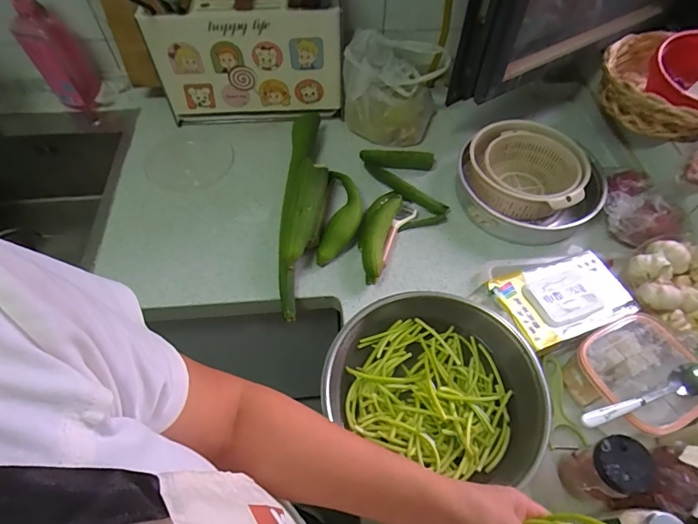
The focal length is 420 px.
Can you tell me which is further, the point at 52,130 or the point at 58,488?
the point at 52,130

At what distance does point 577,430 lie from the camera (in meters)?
0.57

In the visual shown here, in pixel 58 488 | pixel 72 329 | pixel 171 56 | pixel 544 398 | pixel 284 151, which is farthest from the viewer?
pixel 284 151

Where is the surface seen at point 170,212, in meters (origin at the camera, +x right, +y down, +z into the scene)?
(-0.343, -0.094, 0.808)

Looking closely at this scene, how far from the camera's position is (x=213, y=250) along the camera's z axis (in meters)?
0.75

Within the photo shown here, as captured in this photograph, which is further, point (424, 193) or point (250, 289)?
point (424, 193)

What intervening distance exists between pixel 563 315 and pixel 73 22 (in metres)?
1.05

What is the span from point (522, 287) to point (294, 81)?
22.87 inches

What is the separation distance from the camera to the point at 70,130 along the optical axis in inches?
35.56

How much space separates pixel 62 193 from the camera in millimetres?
1016

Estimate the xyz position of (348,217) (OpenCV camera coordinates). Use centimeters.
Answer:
(-0.2, -7.5, 71.0)

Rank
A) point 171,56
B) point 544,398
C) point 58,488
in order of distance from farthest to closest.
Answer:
point 171,56 → point 544,398 → point 58,488

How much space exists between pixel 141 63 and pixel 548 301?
37.92 inches

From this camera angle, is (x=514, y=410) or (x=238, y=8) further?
(x=238, y=8)

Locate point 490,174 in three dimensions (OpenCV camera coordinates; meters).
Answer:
(0.274, -0.169, 0.818)

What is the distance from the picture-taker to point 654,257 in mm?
610

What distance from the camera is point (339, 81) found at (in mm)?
842

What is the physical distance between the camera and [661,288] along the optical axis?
0.59m

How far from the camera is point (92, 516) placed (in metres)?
0.18

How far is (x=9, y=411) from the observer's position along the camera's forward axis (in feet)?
0.55

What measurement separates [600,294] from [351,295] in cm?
36.9

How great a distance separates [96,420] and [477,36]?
2.361 ft

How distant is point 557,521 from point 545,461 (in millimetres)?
203
